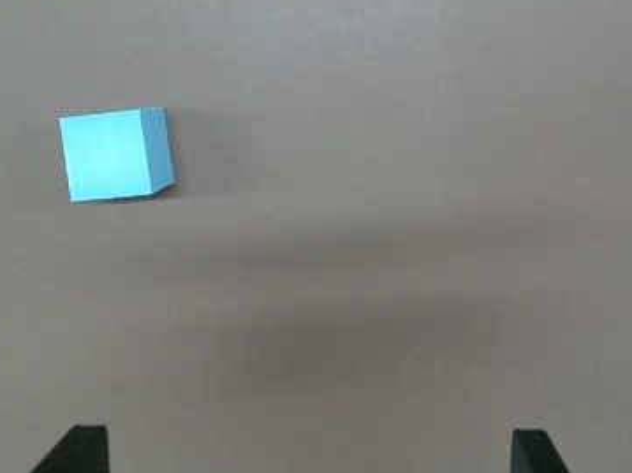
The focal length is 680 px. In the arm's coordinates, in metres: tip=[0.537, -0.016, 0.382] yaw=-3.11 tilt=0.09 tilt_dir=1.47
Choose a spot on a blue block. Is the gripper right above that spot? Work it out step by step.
Blue block: pixel (117, 152)
Where the gripper would land: (348, 179)
Offset right in the image: about -0.164 m
Offset up in the image: about 0.033 m
Image right, in the arm's axes = (cos(yaw), sin(yaw)) = (cos(-3.11), sin(-3.11)) = (-1.000, -0.032)
Image up, in the arm's axes = (-sin(yaw), cos(yaw)) = (0.032, -1.000)
Move = offset right * image right + offset up * image up = -0.164 * (-1.000, -0.032) + 0.033 * (0.032, -1.000) = (0.165, -0.028) m
New position = tip + move = (0.537, -0.016) + (0.165, -0.028) = (0.702, -0.044) m
Length of the move = sqrt(0.165^2 + (-0.028)^2) = 0.167 m
Lined up (within 0.02 m)? 0.167 >= 0.02, so no
